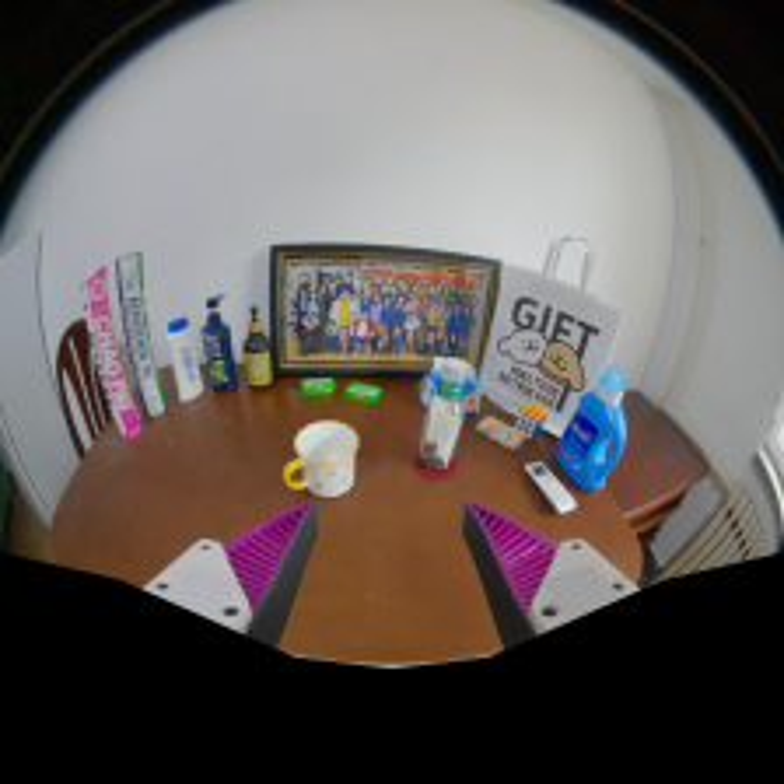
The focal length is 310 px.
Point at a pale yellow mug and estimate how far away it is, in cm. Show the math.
Pixel: (327, 449)
Edges: (315, 490), (332, 422)
Span in pixels = √((332 - 315)² + (490 - 422)²) = 70 px
Real span ≈ 11.2 cm
Depth = focal length × real span / span in pixels = 310 × 11.2 / 70 = 49.6 cm
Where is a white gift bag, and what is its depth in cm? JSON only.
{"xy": [551, 341], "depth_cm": 60.5}
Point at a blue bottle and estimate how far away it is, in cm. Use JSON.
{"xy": [593, 446], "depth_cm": 48.4}
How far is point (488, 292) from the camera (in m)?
0.779
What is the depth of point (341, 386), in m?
0.760
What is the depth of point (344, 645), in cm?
26.1
